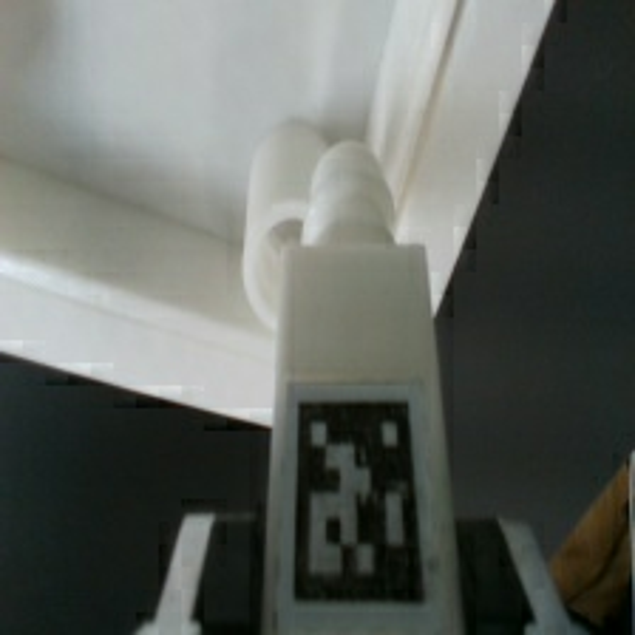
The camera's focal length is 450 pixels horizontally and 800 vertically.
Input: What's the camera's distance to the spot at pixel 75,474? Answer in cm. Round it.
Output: approx. 23 centimeters
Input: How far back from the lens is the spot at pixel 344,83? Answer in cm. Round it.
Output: approx. 15 centimeters
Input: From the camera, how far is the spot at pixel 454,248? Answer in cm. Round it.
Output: approx. 14 centimeters
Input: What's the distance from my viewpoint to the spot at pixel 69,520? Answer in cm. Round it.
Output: approx. 24 centimeters
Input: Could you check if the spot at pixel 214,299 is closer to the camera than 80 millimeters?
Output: no
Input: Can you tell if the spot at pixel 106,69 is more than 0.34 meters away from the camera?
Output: no
